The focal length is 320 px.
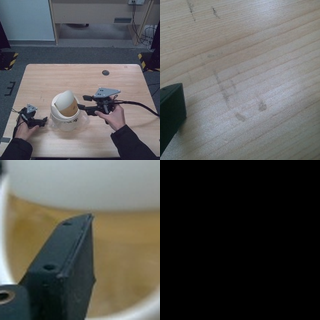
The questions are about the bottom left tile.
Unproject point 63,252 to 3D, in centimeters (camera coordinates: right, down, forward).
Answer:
(-0.4, 0.3, 8.4)

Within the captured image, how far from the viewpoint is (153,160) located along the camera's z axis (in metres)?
0.128

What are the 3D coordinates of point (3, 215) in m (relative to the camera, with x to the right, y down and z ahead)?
(-0.038, -0.013, 0.174)

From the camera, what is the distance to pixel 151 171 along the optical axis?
129mm

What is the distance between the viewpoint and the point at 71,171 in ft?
0.445

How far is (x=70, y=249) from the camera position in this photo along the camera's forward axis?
0.278 feet

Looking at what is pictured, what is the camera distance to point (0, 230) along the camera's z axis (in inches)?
6.79

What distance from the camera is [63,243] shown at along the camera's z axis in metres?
0.088

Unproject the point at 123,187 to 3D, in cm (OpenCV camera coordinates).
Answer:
(1.8, -2.2, 13.3)

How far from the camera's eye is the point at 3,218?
6.84 inches

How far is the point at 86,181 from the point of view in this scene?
135mm

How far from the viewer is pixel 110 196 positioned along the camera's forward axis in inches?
5.34
